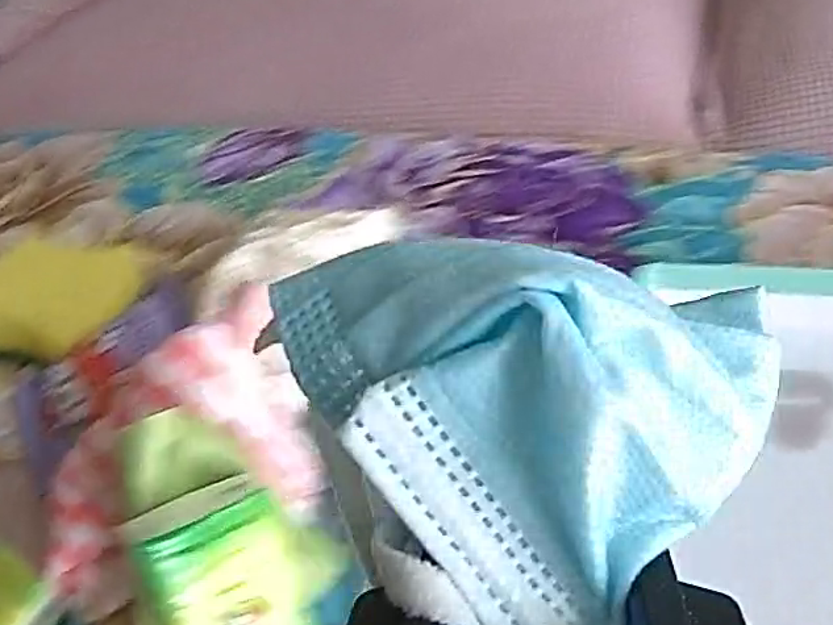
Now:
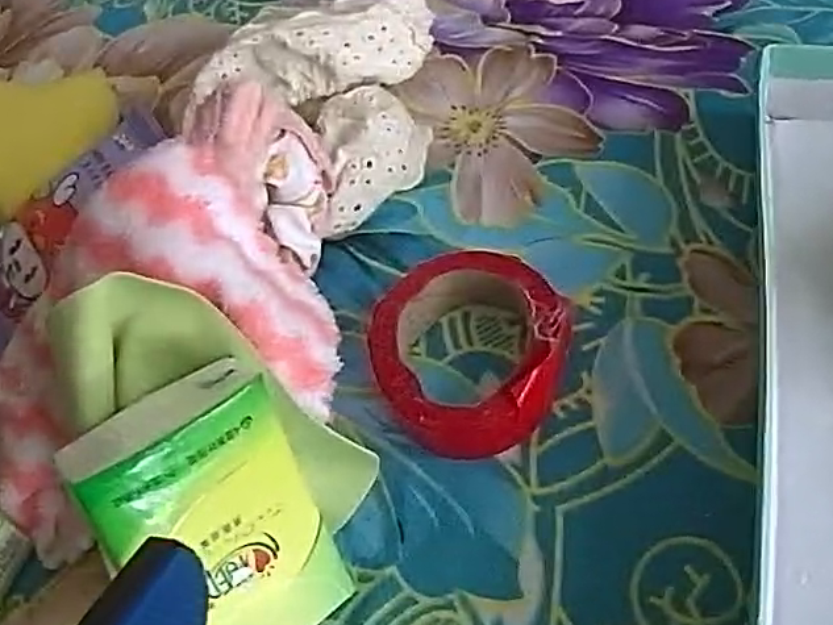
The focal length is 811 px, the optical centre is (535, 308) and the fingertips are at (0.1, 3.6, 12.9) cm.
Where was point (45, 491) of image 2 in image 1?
[85, 565]
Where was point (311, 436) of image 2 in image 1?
[295, 535]
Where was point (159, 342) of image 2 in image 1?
[198, 460]
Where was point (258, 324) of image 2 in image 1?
[266, 453]
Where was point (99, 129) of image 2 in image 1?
[132, 295]
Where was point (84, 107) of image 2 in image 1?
[121, 275]
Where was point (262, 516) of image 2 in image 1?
[257, 583]
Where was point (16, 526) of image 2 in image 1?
[60, 590]
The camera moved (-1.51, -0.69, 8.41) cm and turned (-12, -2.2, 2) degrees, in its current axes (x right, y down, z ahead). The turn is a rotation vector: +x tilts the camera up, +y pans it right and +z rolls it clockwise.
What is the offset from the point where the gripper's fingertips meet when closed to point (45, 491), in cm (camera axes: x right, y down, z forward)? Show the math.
Same point in image 1: (85, 565)
Lens distortion: significant, but it mostly cancels in the depth
Corrected for the turn = (85, 565) rotated by (12, 2.2, -2) degrees = (149, 398)
Parallax in x = 149 - 45 = 104 px
Pixels from centre = 149 - 535 = -386 px
Depth = (focal length · move right - pixels from centre · move ahead) / parallax = (811 · (-1.51) - (-386) · 8.41) / 104 = (-1224.61 - (-3246.26)) / 104 = 2021.65 / 104 = 19.4 cm
Right of the camera ≈ -13.8 cm
Down from the camera ≈ 5.2 cm
Offset = (right, down, depth) - fingertips = (-13.8, 5.2, 19.4) - (0.1, 3.6, 12.9) = (-13.9, 1.6, 6.5) cm
If I closed now, would that point be between the fingertips? no
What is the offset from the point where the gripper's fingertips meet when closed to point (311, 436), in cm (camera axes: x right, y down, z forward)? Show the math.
Same point in image 1: (295, 535)
Lens distortion: too large to triangulate
Estimated depth ≈ 17.8 cm
Right of the camera ≈ -5.1 cm
Down from the camera ≈ 2.9 cm
Offset = (right, down, depth) - fingertips = (-5.1, 2.9, 17.8) - (0.1, 3.6, 12.9) = (-5.2, -0.7, 4.9) cm
If I closed now, would that point be between the fingertips? no
